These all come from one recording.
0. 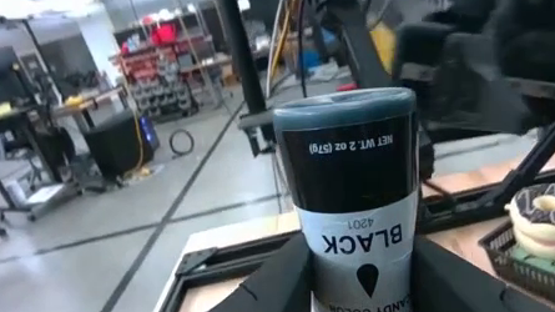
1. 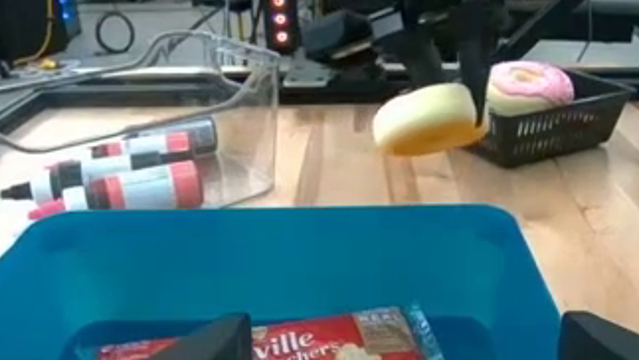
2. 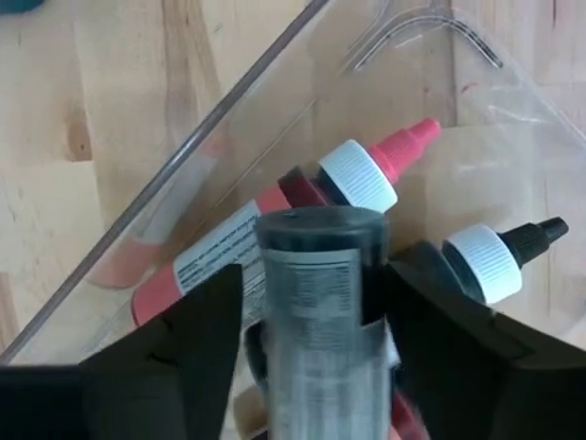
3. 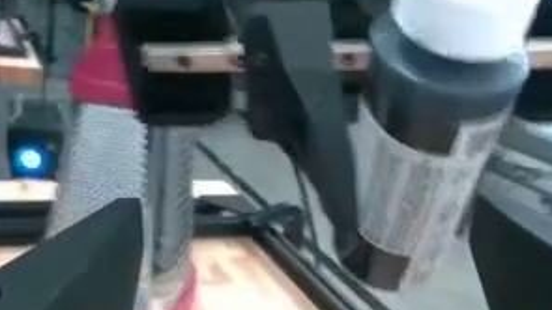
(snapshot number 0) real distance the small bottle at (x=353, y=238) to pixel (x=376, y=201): 0.4 inches
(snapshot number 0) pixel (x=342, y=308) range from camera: 3.7 inches
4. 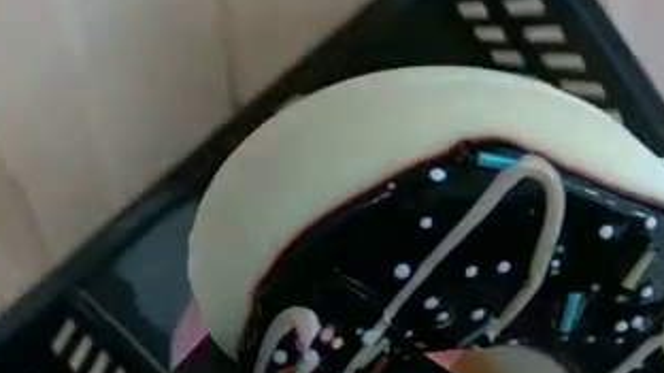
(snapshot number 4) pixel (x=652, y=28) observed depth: 7.1 inches
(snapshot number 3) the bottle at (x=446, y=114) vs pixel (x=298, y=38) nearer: the bottle at (x=446, y=114)
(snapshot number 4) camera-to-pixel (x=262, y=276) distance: 3.1 inches
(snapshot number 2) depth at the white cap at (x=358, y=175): 5.0 inches
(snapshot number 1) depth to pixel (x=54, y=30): 172.0 inches
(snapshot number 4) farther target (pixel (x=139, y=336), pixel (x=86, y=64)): pixel (x=86, y=64)
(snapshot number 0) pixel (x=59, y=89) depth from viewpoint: 183.4 inches
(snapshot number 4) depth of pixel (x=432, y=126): 3.1 inches
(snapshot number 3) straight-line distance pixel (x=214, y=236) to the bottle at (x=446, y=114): 23.1 inches
